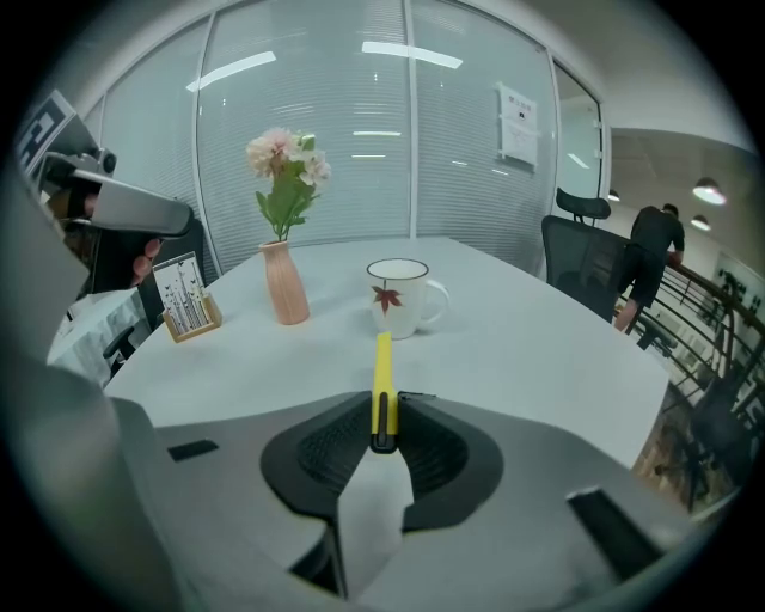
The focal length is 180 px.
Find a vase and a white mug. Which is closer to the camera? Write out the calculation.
Vase: pixel (285, 286), depth ≈ 25.0 cm
White mug: pixel (399, 283), depth ≈ 19.4 cm
Compare the depths: 19.4 < 25.0
Answer: white mug
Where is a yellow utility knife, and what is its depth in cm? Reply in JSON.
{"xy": [384, 396], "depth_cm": 11.5}
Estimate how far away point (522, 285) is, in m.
0.395
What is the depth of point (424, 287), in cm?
20.9
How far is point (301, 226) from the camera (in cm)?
81.5
